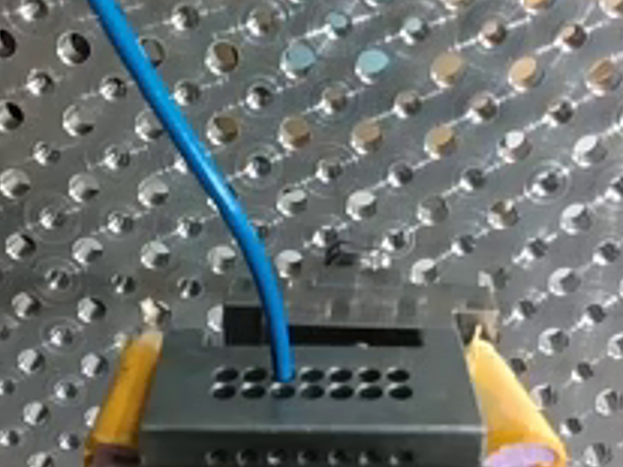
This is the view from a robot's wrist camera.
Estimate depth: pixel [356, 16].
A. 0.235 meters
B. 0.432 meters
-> A. 0.235 meters
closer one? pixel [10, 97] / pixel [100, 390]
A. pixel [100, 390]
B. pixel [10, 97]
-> B. pixel [10, 97]
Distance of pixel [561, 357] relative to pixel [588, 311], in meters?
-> 0.016 meters.
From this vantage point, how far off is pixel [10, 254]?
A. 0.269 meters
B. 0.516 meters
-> A. 0.269 meters
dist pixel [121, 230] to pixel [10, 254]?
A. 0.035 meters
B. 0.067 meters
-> A. 0.035 meters
